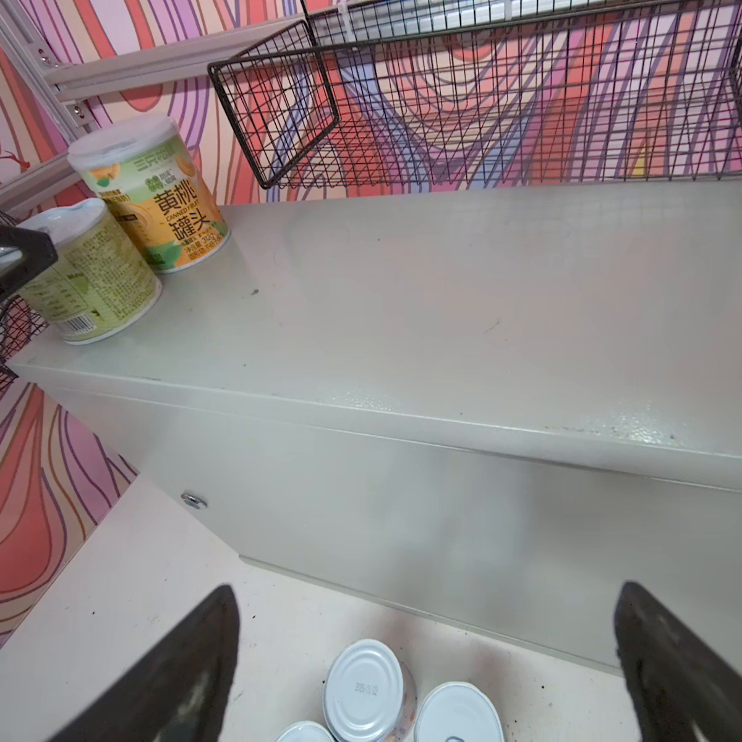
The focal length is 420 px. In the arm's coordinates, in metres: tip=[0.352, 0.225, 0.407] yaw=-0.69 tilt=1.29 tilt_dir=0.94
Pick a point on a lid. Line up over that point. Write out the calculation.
Lid: pixel (363, 686)
Where the gripper would land: (445, 663)
Error right in the picture ≈ -0.116 m
Error up in the picture ≈ 0.056 m, after correcting for the viewing angle (in raw pixels, the point is below the landing spot)
Picture right, in the arm's axes = (cos(yaw), sin(yaw)) = (cos(-0.69), sin(-0.69)) = (0.771, -0.637)
Picture up, in the arm's axes = (-sin(yaw), cos(yaw)) = (0.637, 0.771)
Move = error right × picture right + error up × picture up = -0.116 × (0.771, -0.637) + 0.056 × (0.637, 0.771) = (-0.054, 0.117) m
Target = tip + move = (0.352, 0.225) + (-0.054, 0.117) = (0.298, 0.342) m
Distance to move = √((-0.054)² + 0.117²) = 0.129 m
Lined up before moving (within 0.02 m)? 0.129 ≥ 0.02, so no
